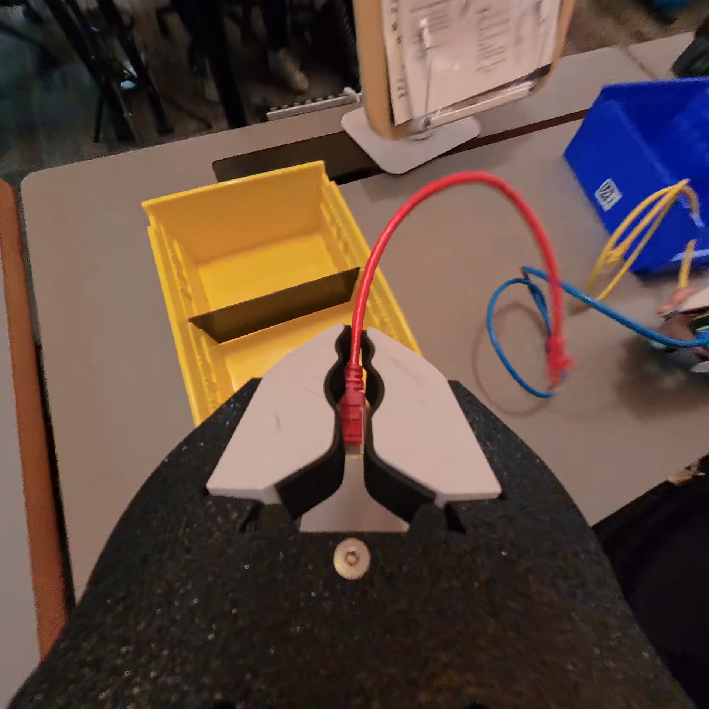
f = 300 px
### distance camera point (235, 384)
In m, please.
approximately 0.370 m

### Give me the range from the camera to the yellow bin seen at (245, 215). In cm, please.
approximately 38.4 cm

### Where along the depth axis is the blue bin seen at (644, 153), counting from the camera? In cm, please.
approximately 41.5 cm

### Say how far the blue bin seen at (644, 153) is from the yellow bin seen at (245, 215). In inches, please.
approximately 21.9 in

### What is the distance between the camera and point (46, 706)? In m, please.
approximately 0.038 m

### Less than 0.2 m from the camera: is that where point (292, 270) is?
no

